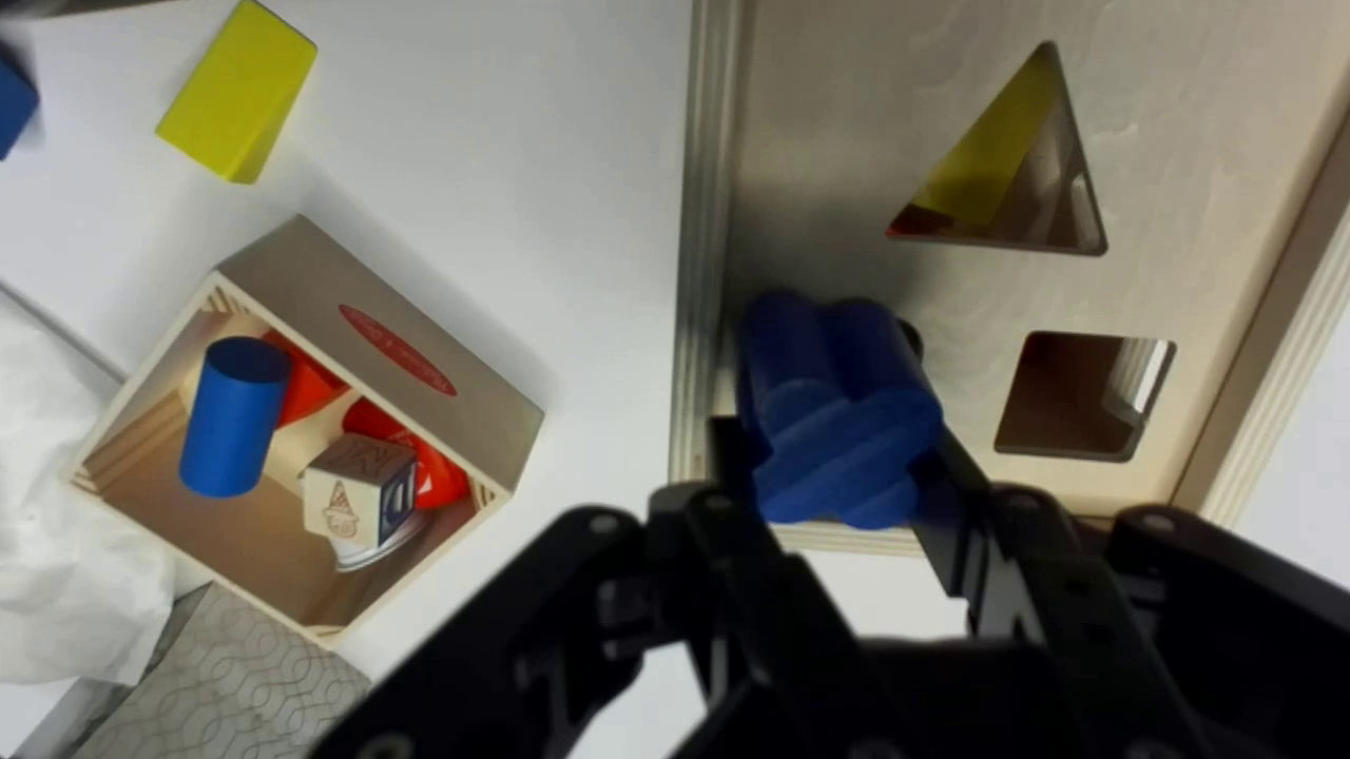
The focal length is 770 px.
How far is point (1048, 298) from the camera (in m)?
0.175
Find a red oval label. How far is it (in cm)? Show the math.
Pixel: (396, 351)
Opposite edges: (339, 306), (457, 394)
Size in pixels = sqrt((457 - 339)^2 + (394 - 306)^2) = 147 px
Actual size ≈ 5.6 cm
Distance from the camera = focal length * actual size / size in pixels = 770 * 5.6 / 147 = 29.3 cm
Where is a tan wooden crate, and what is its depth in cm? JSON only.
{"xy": [481, 416], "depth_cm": 31.6}
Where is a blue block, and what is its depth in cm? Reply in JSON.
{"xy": [837, 422], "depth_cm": 14.3}
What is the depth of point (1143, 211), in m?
0.164
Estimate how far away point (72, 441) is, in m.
0.348
